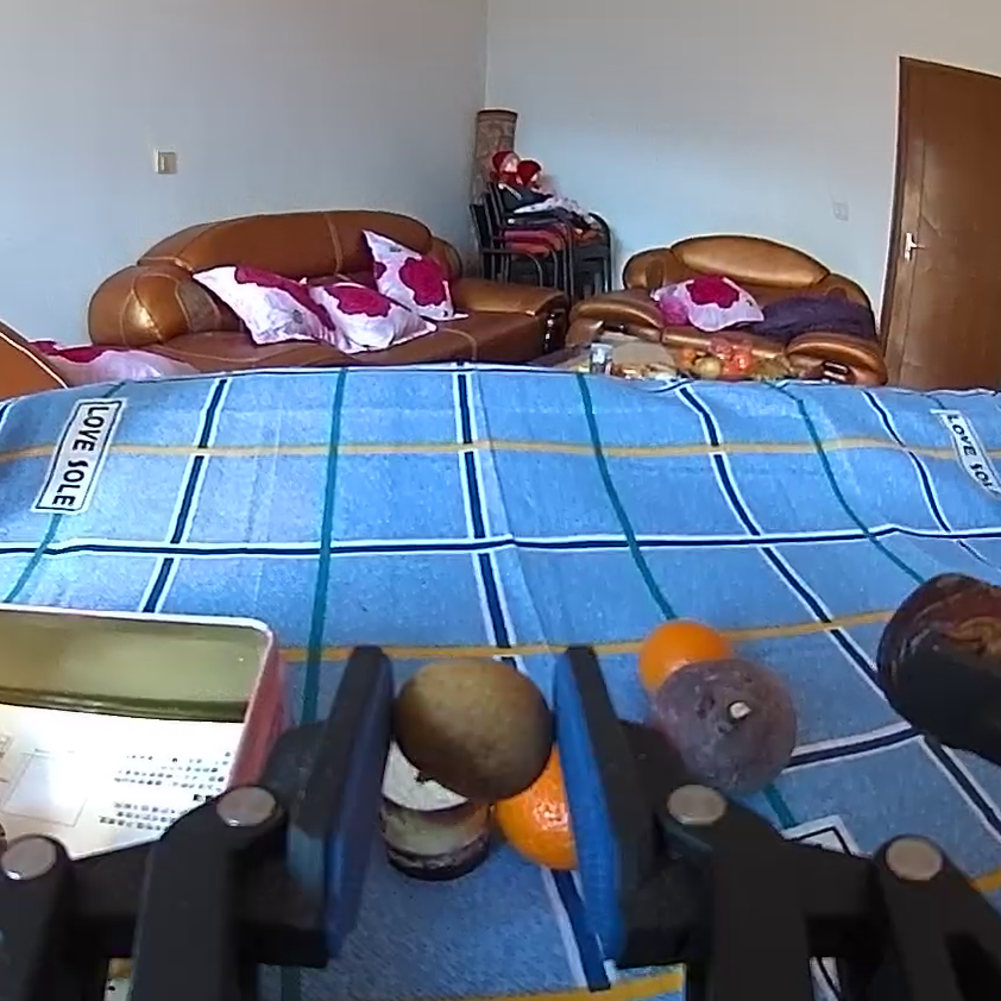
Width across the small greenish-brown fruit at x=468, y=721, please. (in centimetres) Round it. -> 3
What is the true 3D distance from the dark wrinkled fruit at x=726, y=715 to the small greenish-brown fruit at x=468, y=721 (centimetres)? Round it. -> 12
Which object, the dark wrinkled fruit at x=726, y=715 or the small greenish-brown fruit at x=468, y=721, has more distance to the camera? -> dark wrinkled fruit
